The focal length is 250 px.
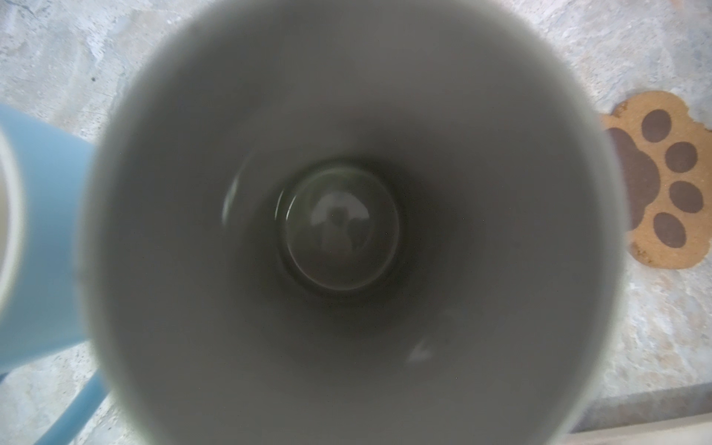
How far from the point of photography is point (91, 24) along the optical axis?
0.190 m

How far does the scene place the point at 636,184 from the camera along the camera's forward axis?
0.569 ft

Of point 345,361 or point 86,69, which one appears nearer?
point 345,361

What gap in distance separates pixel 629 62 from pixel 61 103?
424 millimetres

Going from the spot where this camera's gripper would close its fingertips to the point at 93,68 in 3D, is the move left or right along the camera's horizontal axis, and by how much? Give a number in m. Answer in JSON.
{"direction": "left", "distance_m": 0.191}

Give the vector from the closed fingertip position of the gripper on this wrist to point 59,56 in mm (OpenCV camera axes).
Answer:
(-217, -172, 93)

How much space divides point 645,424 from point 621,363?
0.032 m

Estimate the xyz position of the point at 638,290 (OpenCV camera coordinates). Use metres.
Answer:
(0.201, 0.040, 0.174)

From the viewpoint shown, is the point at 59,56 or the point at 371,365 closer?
the point at 371,365

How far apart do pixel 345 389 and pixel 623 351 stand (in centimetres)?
21.4

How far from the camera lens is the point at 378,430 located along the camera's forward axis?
6.2 centimetres

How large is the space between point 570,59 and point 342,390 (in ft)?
0.856

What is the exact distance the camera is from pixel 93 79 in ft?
0.610

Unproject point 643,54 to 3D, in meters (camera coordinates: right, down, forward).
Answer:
(0.221, -0.123, 0.189)

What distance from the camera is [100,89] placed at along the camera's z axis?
0.185 meters

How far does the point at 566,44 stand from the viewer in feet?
0.621

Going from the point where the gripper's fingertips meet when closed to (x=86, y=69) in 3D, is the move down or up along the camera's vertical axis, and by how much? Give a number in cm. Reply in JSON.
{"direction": "up", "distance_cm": 16.2}

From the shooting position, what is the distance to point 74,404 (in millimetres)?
107

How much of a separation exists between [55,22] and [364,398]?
1.051 ft

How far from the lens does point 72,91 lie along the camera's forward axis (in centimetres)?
18.5

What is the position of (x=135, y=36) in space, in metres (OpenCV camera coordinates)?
(-0.162, -0.136, 0.189)

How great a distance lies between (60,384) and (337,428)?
22.7 centimetres

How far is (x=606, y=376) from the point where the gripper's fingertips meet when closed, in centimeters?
19.5

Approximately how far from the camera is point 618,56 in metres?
0.188

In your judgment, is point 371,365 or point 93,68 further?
point 93,68
